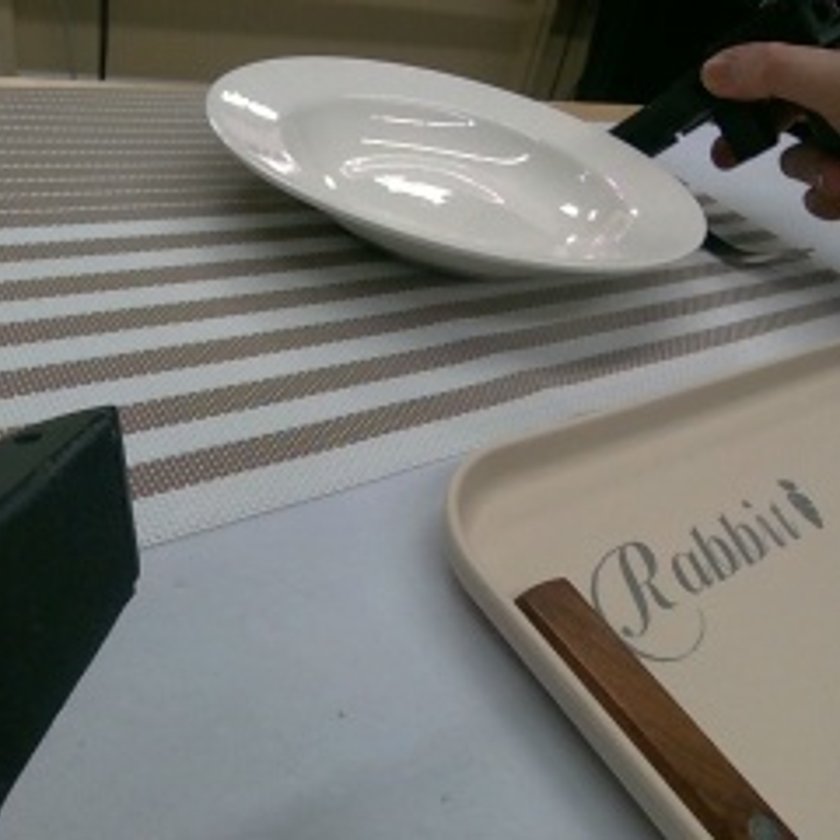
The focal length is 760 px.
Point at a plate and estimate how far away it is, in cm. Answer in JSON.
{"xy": [484, 183], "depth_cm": 37.4}
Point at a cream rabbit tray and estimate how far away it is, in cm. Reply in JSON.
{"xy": [698, 502], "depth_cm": 22.2}
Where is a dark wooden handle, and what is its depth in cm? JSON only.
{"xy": [722, 799], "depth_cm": 13.6}
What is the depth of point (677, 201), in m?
0.34
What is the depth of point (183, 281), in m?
0.26
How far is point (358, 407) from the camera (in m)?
0.22
